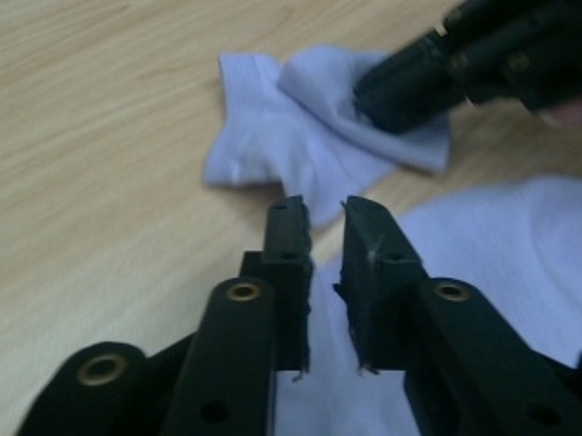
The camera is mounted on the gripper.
For the spot at pixel [82, 158] versus the spot at pixel [504, 327], closer to the camera is the spot at pixel [504, 327].
The spot at pixel [404, 49] has a depth from the camera of 0.159m.
From the spot at pixel [404, 49] to the spot at pixel [213, 311] it is 0.139m.
